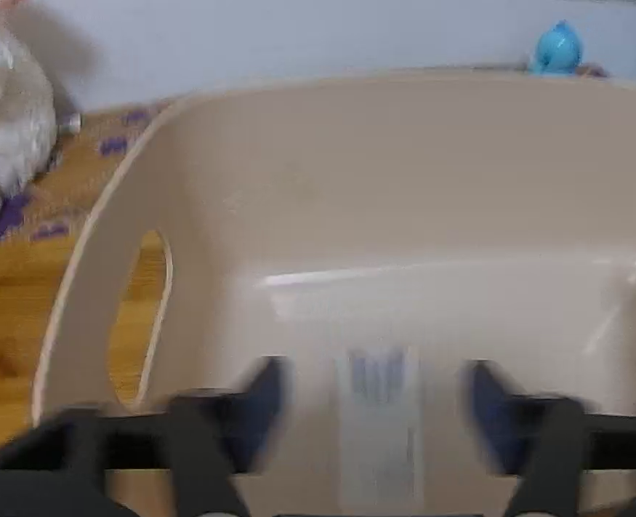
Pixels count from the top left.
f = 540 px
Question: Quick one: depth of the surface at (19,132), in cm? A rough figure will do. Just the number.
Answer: 40

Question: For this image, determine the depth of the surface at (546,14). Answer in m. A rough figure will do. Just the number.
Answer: 0.52

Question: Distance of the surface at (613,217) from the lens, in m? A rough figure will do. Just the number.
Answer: 0.29

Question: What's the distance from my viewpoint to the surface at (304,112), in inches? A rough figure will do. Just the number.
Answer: 10

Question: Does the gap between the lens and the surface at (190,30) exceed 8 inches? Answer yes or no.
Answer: yes

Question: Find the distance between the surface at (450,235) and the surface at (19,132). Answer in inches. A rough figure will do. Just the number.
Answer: 14

